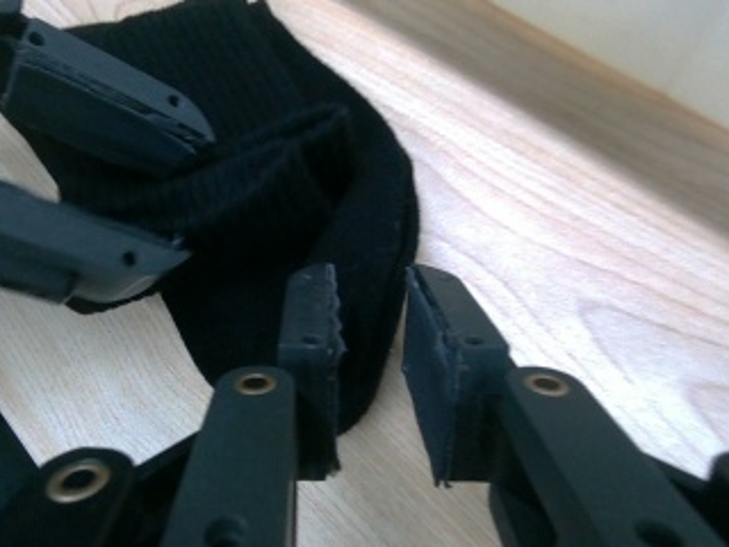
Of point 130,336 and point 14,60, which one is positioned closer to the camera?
point 14,60

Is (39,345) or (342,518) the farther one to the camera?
(39,345)

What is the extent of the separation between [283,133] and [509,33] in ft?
0.270

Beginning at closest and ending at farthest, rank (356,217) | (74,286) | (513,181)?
1. (74,286)
2. (356,217)
3. (513,181)

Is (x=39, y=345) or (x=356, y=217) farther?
(x=39, y=345)

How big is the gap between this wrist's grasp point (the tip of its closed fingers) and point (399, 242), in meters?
0.018

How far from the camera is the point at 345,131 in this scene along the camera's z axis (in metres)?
0.120

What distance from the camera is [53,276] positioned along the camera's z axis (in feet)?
0.280

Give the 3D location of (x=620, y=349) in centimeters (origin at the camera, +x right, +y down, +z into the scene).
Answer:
(6.2, 1.8, 12.4)

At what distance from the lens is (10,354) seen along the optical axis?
149 mm

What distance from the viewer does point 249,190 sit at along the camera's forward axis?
112mm

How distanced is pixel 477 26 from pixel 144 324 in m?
0.137

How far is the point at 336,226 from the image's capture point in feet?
0.390

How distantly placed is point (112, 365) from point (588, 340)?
13.2 cm

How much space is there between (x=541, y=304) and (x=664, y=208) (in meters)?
0.040

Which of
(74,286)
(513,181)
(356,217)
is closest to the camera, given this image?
(74,286)

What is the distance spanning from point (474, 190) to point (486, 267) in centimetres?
2.3

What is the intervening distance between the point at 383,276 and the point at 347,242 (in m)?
0.013

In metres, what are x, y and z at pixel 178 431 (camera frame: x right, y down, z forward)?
(-0.052, 0.044, 0.135)

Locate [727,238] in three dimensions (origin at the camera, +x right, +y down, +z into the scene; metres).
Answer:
(0.088, -0.009, 0.127)

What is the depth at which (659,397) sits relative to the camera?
120 millimetres

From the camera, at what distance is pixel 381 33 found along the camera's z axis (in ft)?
0.527

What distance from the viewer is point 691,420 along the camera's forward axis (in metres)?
0.118

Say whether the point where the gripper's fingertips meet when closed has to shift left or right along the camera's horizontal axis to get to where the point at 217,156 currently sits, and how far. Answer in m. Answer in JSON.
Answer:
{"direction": "left", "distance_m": 0.036}

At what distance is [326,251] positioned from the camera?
0.116 m

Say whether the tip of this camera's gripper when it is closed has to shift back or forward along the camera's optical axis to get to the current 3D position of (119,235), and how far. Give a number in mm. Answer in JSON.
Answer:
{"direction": "back", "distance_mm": 29}

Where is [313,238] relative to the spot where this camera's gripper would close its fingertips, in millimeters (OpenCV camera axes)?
(-13, -17, 9)
